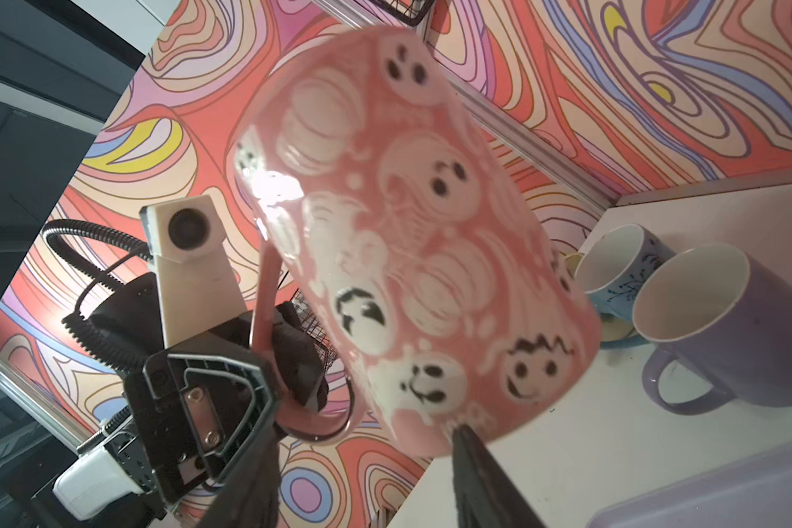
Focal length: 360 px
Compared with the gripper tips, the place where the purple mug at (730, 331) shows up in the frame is higher.
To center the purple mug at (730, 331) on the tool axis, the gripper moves 25.3 centimetres right and 7.2 centimetres down.
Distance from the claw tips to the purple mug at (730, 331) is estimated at 29.1 centimetres.
